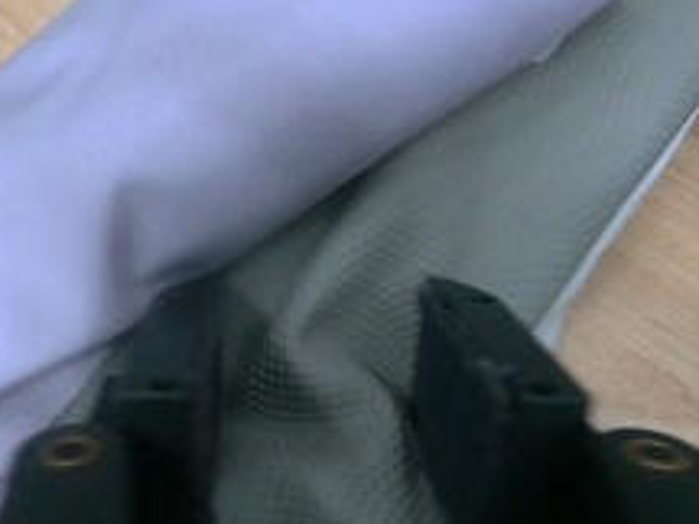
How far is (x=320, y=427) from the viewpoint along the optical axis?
9.3 centimetres

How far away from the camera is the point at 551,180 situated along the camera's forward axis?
103 mm

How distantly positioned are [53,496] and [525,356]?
5.0 cm

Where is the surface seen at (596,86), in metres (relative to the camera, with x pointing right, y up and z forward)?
(0.034, 0.024, 0.106)

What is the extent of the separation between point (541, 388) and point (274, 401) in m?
0.035

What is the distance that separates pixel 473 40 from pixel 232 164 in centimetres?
3.2

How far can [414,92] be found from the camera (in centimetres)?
8.7

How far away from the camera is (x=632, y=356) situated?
12.7 cm

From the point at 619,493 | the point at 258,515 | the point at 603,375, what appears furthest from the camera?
the point at 603,375

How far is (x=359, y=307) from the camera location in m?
0.098

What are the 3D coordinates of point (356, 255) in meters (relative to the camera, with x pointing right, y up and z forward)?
(0.001, 0.001, 0.098)

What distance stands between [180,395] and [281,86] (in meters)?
0.037

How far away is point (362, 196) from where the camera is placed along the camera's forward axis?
99 mm

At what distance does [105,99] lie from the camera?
0.080 metres

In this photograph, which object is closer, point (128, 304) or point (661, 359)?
point (128, 304)

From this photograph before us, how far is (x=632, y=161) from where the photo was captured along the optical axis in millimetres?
105

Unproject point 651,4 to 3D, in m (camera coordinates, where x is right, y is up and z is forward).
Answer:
(0.043, 0.037, 0.111)

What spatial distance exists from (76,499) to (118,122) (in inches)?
1.65

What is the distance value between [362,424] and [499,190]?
0.037 metres

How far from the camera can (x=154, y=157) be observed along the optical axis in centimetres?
7.7

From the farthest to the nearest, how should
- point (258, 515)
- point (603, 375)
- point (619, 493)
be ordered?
point (603, 375), point (258, 515), point (619, 493)

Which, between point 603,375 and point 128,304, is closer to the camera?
point 128,304

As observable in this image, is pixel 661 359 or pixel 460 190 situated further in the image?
pixel 661 359
